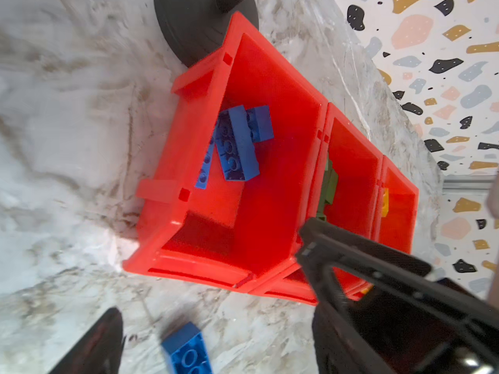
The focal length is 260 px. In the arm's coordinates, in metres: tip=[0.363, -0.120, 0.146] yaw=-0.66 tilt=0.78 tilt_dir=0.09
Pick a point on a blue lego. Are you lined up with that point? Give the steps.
Blue lego: at (190, 360)
Where the gripper would land if it went straight down: (110, 248)
Gap right in the image ≈ 0.061 m
Gap up in the image ≈ -0.093 m
Image right, in the arm's axes = (cos(yaw), sin(yaw)) = (cos(-0.66), sin(-0.66)) = (0.790, -0.613)
Image up, in the arm's axes = (-sin(yaw), cos(yaw)) = (0.613, 0.790)
Move = gap right × image right + gap up × image up = 0.061 × (0.790, -0.613) + (-0.093) × (0.613, 0.790) = (-0.009, -0.111) m
Target = tip + move = (0.363, -0.120) + (-0.009, -0.111) = (0.354, -0.231) m
Distance to move = √((-0.009)² + (-0.111)²) = 0.111 m
Lined up (within 0.02 m)? 0.111 ≥ 0.02, so no
